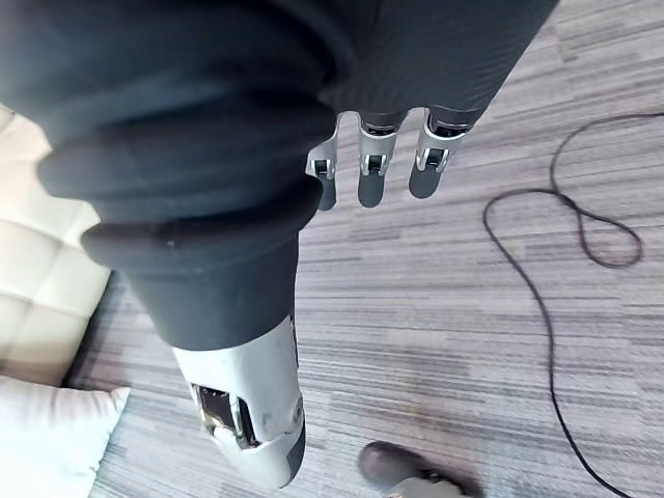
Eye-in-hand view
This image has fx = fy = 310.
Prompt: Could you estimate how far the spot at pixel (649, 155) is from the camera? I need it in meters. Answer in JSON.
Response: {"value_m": 0.563}

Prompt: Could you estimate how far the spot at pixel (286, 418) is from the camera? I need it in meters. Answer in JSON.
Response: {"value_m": 0.085}

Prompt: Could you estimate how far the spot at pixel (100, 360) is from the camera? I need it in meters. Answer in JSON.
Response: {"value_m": 0.903}

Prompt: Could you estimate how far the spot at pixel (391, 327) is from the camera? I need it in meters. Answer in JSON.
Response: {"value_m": 0.642}

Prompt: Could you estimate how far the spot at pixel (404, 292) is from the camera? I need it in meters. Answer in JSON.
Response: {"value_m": 0.661}

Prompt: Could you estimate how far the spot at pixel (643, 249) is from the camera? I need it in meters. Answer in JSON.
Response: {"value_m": 0.517}

